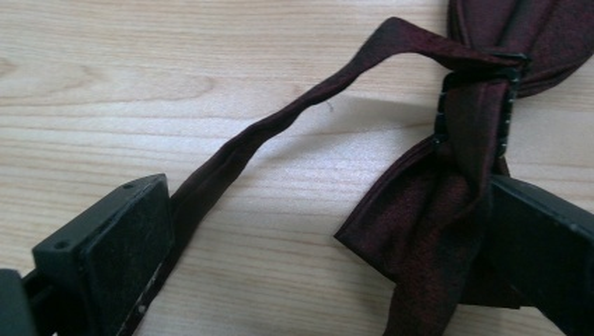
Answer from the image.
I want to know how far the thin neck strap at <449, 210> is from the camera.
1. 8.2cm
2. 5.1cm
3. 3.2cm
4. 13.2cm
1
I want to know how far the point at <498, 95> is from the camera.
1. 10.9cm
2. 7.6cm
2
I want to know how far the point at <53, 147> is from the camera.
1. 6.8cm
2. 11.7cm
2
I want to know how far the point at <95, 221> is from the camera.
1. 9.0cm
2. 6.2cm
2
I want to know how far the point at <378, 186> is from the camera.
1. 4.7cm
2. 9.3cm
2
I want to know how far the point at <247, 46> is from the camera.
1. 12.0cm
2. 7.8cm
1
